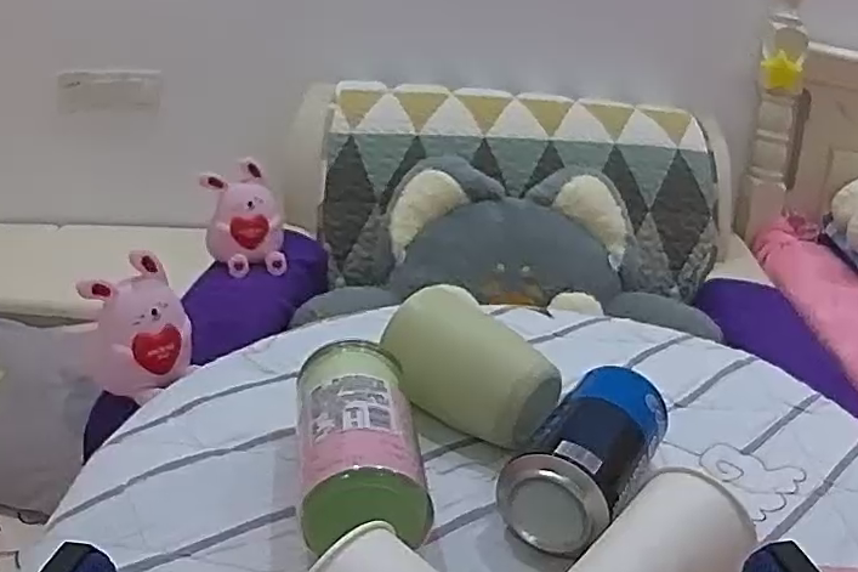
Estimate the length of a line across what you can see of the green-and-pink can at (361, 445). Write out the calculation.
Actual span ≈ 6.1 cm
Edges: (299, 451), (417, 440)
Span in the image = √((417 - 299)² + (451 - 440)²) = 119 px
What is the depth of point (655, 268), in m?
1.178
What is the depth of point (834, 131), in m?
1.260
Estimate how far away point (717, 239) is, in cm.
119.8
